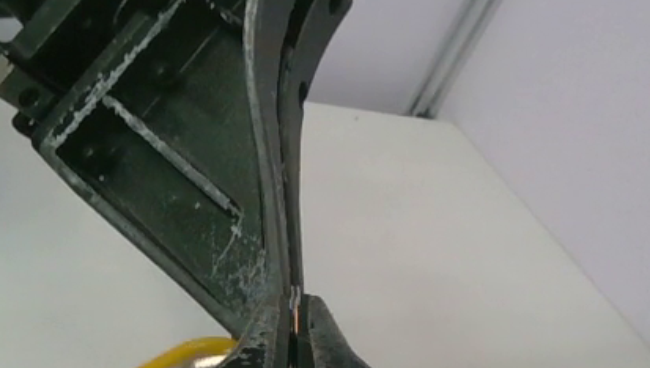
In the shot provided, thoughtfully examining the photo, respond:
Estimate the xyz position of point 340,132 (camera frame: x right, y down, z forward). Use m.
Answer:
(0.017, -0.059, 0.803)

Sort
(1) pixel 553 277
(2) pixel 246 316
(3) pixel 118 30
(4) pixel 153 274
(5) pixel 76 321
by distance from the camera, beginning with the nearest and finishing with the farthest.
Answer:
(2) pixel 246 316
(3) pixel 118 30
(5) pixel 76 321
(4) pixel 153 274
(1) pixel 553 277

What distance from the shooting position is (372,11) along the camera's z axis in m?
0.872

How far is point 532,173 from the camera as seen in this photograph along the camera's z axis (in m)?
0.839

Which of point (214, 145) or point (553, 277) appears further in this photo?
point (553, 277)

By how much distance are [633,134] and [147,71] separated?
66.2cm

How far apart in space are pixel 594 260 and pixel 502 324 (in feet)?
0.641

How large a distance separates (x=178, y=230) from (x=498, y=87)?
0.781 metres

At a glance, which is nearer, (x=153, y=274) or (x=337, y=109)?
(x=153, y=274)

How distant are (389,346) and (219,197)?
39.6 cm

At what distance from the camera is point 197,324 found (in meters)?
0.476

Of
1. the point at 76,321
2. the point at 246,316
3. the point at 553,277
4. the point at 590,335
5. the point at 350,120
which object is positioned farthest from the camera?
the point at 350,120

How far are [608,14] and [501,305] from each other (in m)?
0.356

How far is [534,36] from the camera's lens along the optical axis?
2.794 ft

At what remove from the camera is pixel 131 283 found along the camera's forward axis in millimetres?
482

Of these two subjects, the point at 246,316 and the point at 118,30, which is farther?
the point at 118,30

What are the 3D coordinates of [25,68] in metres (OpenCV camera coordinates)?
(-0.079, -0.030, 0.178)

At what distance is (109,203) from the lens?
180 millimetres

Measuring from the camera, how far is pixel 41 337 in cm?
41.6

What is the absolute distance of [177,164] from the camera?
17.9cm

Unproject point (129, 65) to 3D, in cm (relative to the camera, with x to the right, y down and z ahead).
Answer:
(-5.3, -3.2, 18.3)

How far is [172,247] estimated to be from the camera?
174 mm
